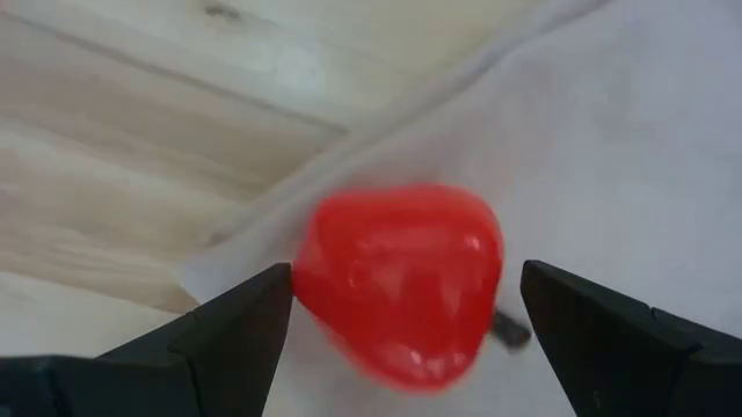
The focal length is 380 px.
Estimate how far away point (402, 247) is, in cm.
9.7
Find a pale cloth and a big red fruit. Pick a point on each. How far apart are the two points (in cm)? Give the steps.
Pale cloth: pixel (627, 138), depth ≈ 14.2 cm
Big red fruit: pixel (399, 282), depth ≈ 9.6 cm
Difference across the image ≈ 10.1 cm
Depth difference = 14.2 - 9.6 = 4.6 cm
Straight-line distance = sqrt(difference across the image^2 + depth difference^2) = sqrt(10.1^2 + 4.6^2) = 11.1 cm
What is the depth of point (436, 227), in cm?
9.8
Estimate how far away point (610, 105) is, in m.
0.139
